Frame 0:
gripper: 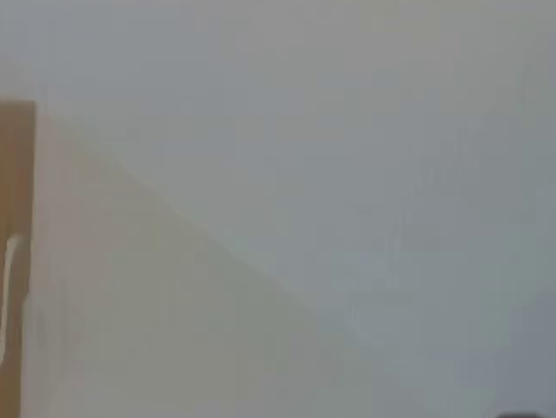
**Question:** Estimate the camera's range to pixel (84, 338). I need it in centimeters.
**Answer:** That's 66.6 cm.

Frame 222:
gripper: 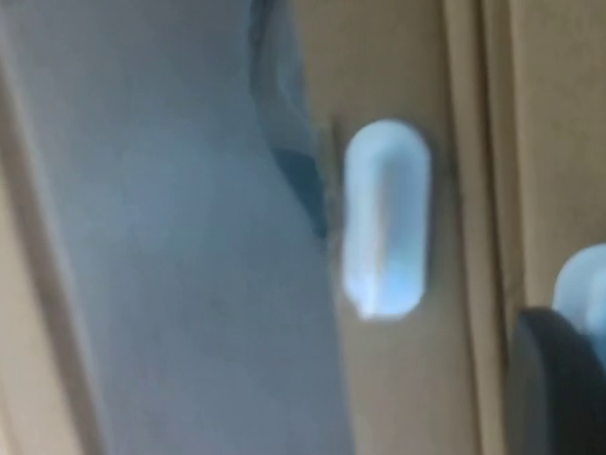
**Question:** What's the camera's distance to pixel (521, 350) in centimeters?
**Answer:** About 11.6 cm from the camera.

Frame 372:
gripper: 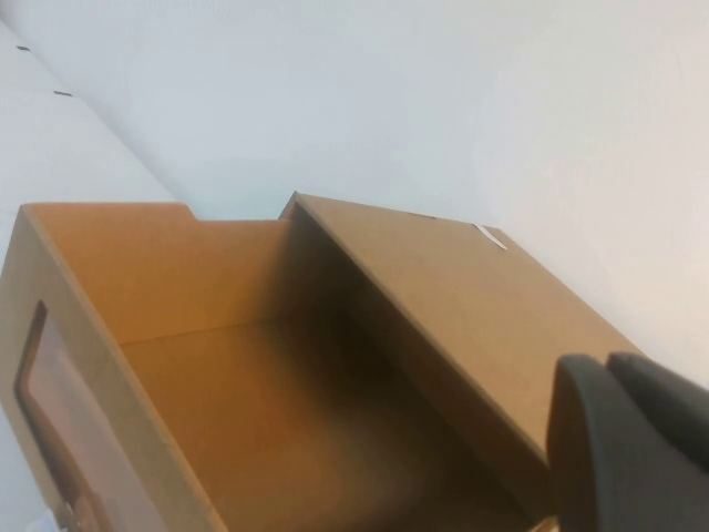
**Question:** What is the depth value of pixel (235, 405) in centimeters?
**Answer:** Pixel (235, 405) sits about 48.5 cm away.

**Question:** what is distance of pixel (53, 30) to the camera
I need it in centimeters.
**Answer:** Depth: 103.5 cm.

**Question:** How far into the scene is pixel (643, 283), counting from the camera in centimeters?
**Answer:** 62.3 cm, roughly.

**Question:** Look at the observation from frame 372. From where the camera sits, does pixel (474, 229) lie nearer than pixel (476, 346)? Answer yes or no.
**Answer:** no

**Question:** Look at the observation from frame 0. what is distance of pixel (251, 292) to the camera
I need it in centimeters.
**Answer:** Approximately 66.8 cm.

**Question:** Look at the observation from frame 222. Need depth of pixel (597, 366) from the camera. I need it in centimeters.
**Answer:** Pixel (597, 366) sits about 9.6 cm away.

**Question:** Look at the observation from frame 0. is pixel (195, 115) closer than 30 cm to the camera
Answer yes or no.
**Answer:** no

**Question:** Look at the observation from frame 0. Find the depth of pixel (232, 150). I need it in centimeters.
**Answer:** Depth: 65.7 cm.

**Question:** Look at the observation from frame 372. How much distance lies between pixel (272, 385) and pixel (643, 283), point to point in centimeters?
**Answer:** Just about 35.7 cm.

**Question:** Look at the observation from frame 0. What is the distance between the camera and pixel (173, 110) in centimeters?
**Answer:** 65.2 cm or so.

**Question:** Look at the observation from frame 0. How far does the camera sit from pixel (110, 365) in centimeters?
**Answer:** Estimated at 66.9 cm.

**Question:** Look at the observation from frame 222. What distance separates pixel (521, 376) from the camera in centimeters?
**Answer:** About 11.7 cm.

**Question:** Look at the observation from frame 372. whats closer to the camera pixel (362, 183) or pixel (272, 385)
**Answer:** Pixel (272, 385), by the look of it.

